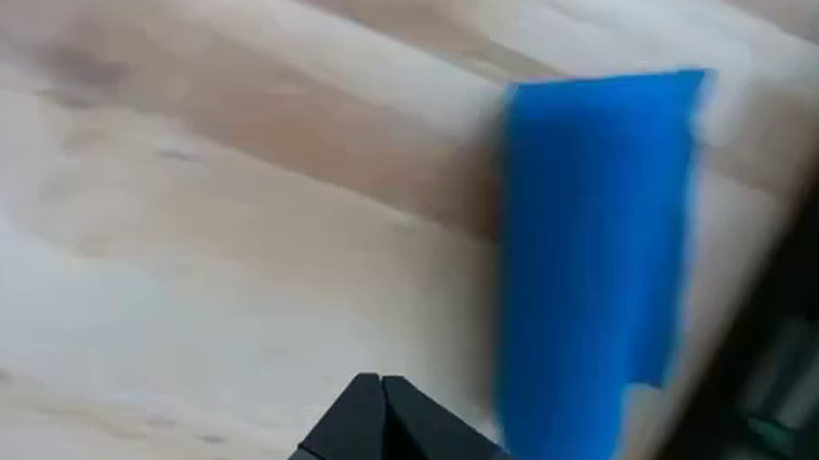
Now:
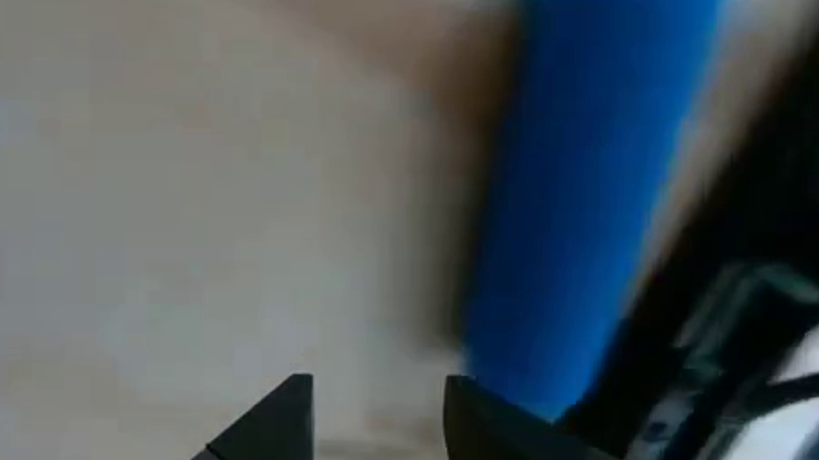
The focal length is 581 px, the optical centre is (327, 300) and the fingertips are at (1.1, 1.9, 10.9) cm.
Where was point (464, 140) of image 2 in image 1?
[468, 246]
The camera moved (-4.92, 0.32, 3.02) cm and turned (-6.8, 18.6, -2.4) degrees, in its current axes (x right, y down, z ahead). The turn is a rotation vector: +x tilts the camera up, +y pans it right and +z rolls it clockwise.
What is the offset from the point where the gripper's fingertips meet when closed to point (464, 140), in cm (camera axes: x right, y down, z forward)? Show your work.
Match in image 1: (468, 246)
Lens distortion: small
Without the rotation = (468, 246) rotated by (6.8, -18.6, 2.4) degrees = (281, 179)
Shift in x = 281 - 464 = -183 px
Pixels from centre = 281 - 327 = -46 px
Depth = (focal length · move right - pixels from centre · move ahead) / shift = (581 · (-4.92) - (-46) · 3.02) / (-183) = (-2858.52 - (-138.92)) / (-183) = -2719.6 / (-183) = 14.9 cm
Right of the camera = (x - centre x) · depth / focal length = (464 - 327) · 14.9 / 581 = 3.5 cm
Down from the camera = (y - centre y) · depth / focal length = (140 - 300) · 14.9 / 581 = -4.1 cm
Offset = (right, down, depth) - fingertips = (3.5, -4.1, 14.9) - (1.1, 1.9, 10.9) = (2.4, -6.0, 4.0) cm
If I closed now, would that point be between the fingertips? no
